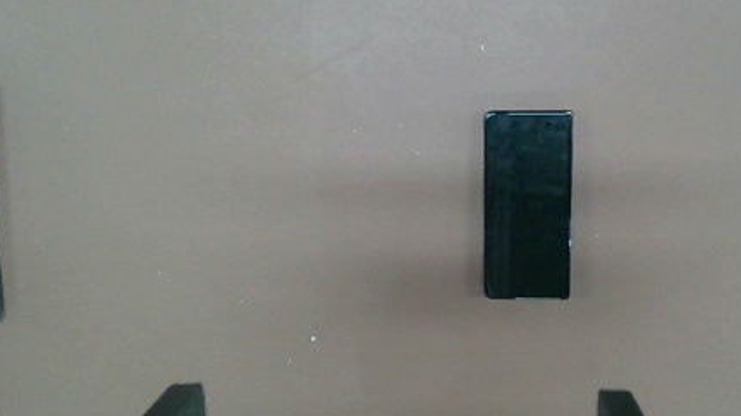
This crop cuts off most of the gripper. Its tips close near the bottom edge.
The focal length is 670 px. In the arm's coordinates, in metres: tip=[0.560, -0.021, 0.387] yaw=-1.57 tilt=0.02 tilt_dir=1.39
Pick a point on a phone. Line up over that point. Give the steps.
Phone: pixel (526, 205)
Going straight down, the gripper lands at: (441, 181)
Offset right in the image ≈ 0.069 m
Offset up in the image ≈ -0.019 m
Image right, in the arm's axes = (cos(yaw), sin(yaw)) = (cos(-1.57), sin(-1.57)) = (0.001, -1.000)
Image up, in the arm's axes = (-sin(yaw), cos(yaw)) = (1.000, 0.001)
Move = offset right × image right + offset up × image up = 0.069 × (0.001, -1.000) + (-0.019) × (1.000, 0.001) = (-0.019, -0.069) m
Goal = tip + move = (0.560, -0.021) + (-0.019, -0.069) = (0.541, -0.090) m
Distance to move = √((-0.019)² + (-0.069)²) = 0.072 m
Lined up already (within 0.02 m)? 0.072 ≥ 0.02, so no
